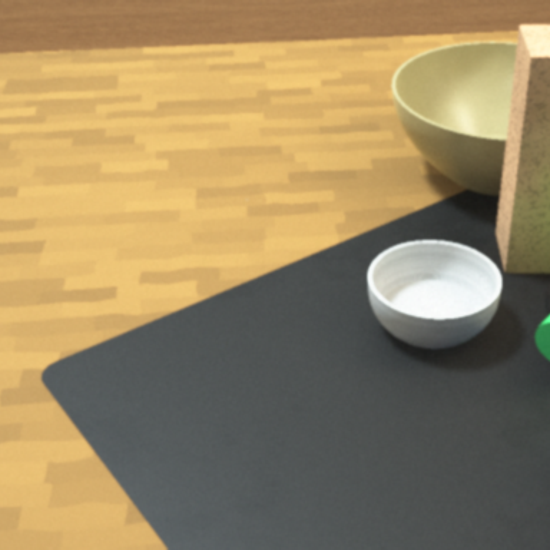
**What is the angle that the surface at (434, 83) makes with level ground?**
approximately 65 degrees

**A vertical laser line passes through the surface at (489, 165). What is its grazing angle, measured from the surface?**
approximately 24 degrees

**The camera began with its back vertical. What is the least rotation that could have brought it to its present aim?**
approximately 36 degrees

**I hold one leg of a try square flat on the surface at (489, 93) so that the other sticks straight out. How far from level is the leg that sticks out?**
approximately 35 degrees

